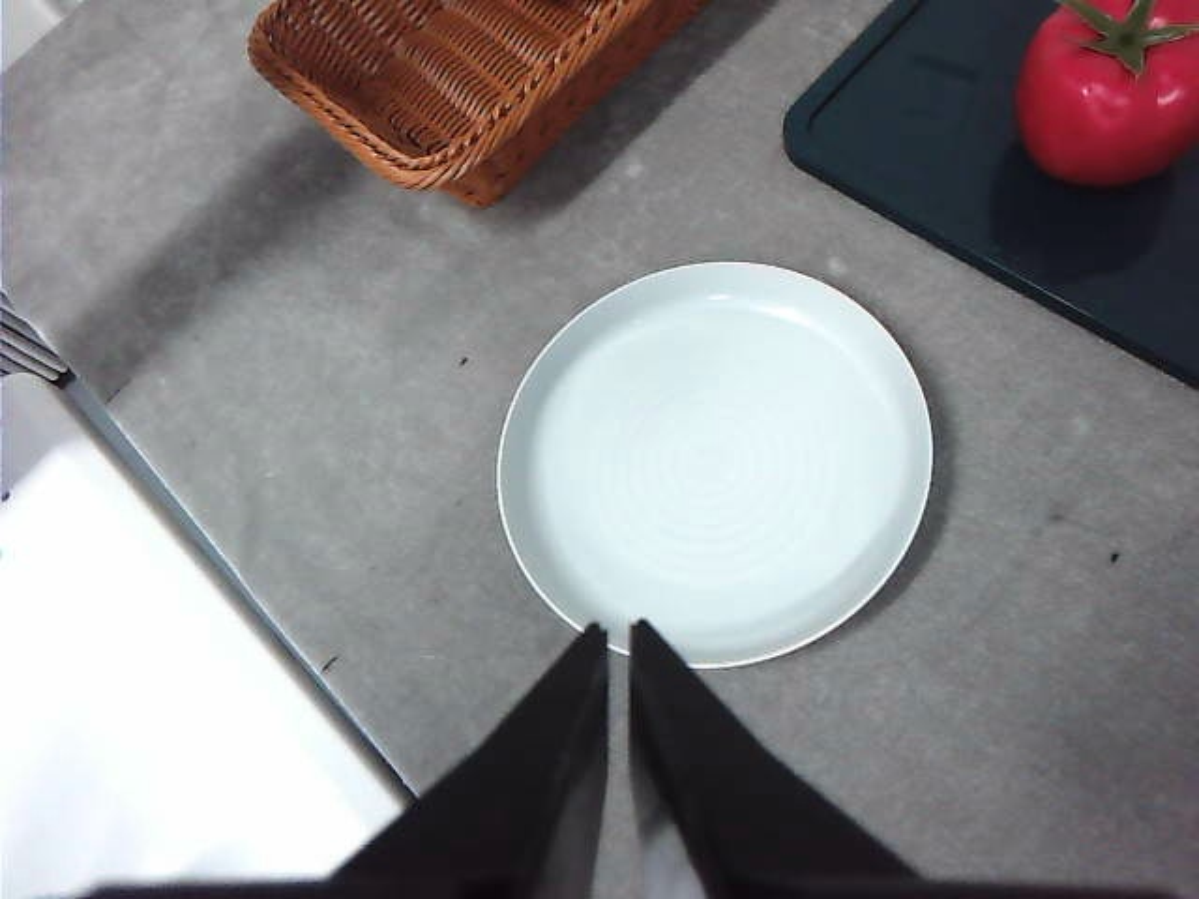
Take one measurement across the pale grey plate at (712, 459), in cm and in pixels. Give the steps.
Physical span ≈ 18.5 cm
Edges: (515, 394), (919, 527)
Apparent span = √((919 - 515)² + (527 - 394)²) = 425 px
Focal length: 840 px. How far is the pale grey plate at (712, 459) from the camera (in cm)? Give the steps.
Distance = focal length · physical span / apparent span = 840 · 18.5 / 425 = 36.6 cm
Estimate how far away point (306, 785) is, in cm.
36.7
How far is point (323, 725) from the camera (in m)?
0.375
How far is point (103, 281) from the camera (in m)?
0.518
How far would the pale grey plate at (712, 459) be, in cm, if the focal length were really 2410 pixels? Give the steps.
Distance = focal length · physical span / apparent span = 2410 · 18.5 / 425 = 104.9 cm
